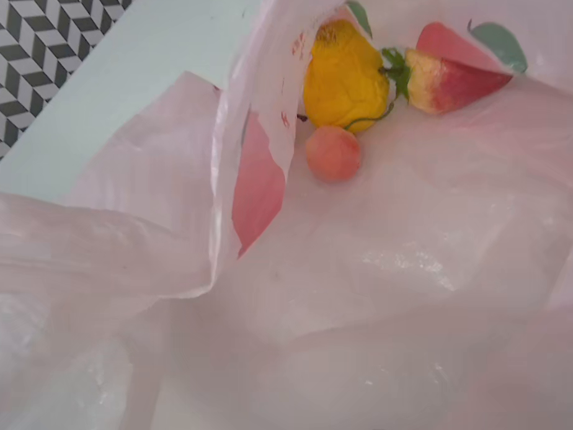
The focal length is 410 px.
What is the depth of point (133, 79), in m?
0.475
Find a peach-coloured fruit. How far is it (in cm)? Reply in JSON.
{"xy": [331, 147], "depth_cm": 28.1}
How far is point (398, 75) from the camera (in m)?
0.291
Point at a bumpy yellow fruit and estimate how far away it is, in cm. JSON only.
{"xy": [343, 77], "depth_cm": 28.1}
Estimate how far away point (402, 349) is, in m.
0.234
